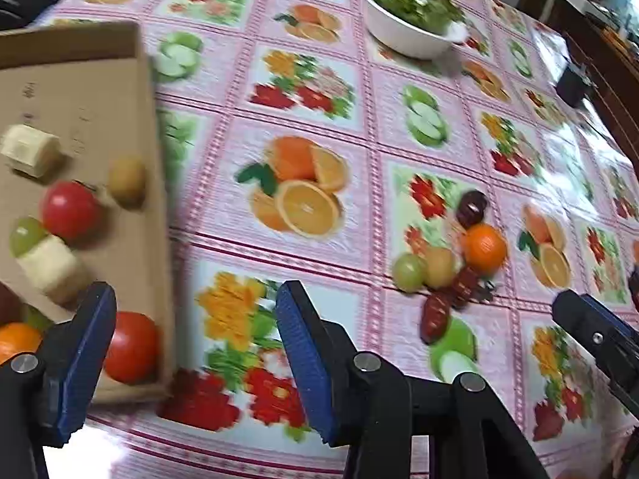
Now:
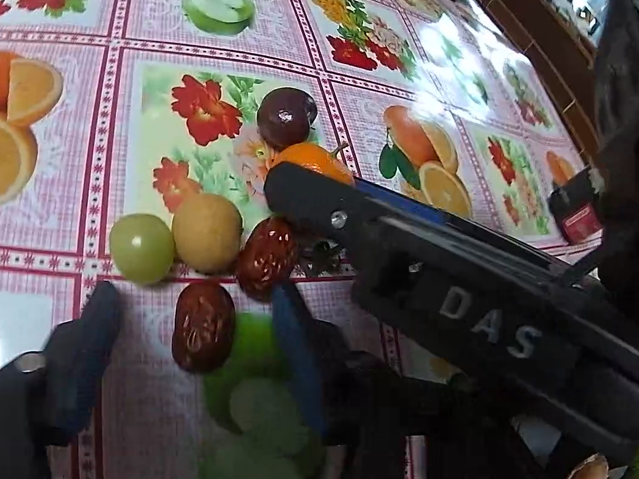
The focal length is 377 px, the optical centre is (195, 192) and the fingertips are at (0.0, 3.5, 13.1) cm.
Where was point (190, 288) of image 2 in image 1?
[429, 299]
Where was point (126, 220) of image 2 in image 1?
[403, 258]
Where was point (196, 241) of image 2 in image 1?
[437, 272]
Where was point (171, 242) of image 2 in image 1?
[424, 273]
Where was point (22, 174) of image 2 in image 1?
[335, 223]
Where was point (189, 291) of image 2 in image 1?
[428, 301]
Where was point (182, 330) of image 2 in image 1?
[425, 321]
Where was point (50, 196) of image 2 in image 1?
[353, 239]
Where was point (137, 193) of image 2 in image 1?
[399, 243]
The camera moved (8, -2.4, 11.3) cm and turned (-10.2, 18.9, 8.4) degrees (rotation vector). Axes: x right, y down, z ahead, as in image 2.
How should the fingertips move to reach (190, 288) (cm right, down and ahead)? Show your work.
Match in image 1: (429, 299)
Lens distortion: too large to triangulate
Depth ≈ 12.1 cm
Right of the camera = (x - centre x) · depth / focal length = (190 - 195) · 12.1 / 377 = -0.2 cm
Down from the camera = (y - centre y) · depth / focal length = (288 - 192) · 12.1 / 377 = 3.1 cm
Offset = (right, down, depth) - fingertips = (-0.2, 3.1, 12.1) - (0.0, 3.5, 13.1) = (-0.2, -0.4, -1.0) cm
Between the fingers? yes
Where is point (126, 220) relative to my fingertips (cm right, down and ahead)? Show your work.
Match in image 1: (403, 258)
Lens distortion: too large to triangulate
Depth ≈ 12.4 cm
Right of the camera = (x - centre x) · depth / focal length = (126 - 195) · 12.4 / 377 = -2.3 cm
Down from the camera = (y - centre y) · depth / focal length = (220 - 192) · 12.4 / 377 = 0.9 cm
Offset = (right, down, depth) - fingertips = (-2.3, 0.9, 12.4) - (0.0, 3.5, 13.1) = (-2.3, -2.6, -0.7) cm
Between the fingers? no
